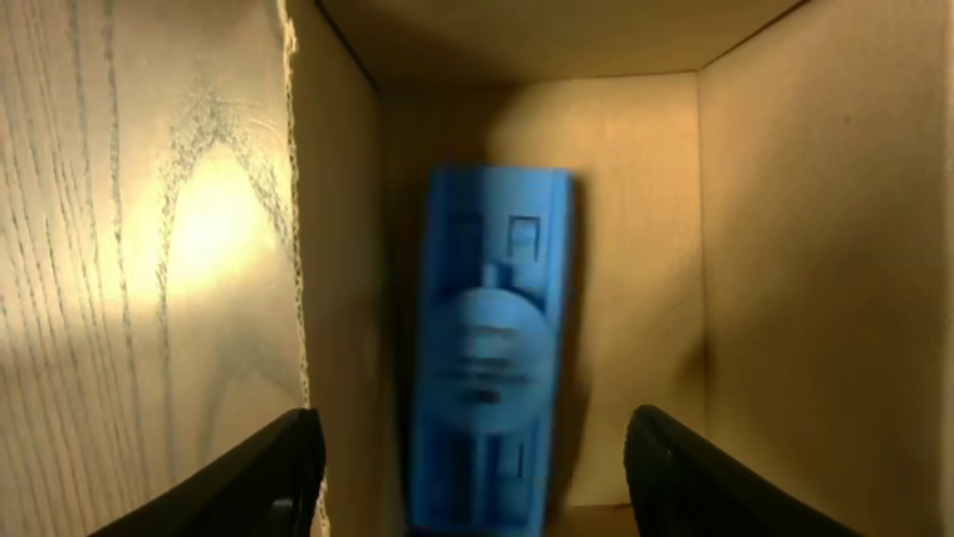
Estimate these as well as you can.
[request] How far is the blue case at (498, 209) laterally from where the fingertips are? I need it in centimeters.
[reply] Looks like 0.9 centimetres to the right.
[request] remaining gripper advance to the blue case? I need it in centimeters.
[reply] Approx. 9.7 centimetres.
